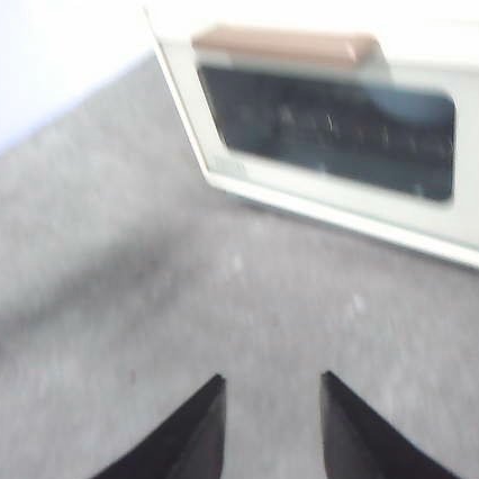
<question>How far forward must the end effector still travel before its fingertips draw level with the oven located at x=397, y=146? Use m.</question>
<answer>0.248 m</answer>
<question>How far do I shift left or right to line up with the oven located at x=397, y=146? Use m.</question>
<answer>Right 0.086 m</answer>
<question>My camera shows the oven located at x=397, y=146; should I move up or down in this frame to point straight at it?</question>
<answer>Up</answer>
